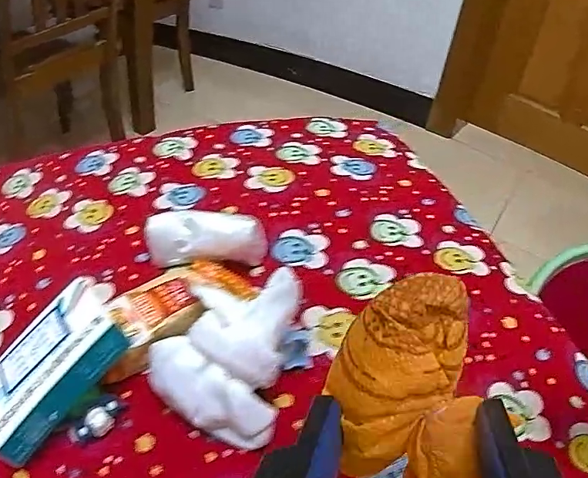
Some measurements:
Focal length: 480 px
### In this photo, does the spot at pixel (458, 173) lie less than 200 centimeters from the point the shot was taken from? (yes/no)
Yes.

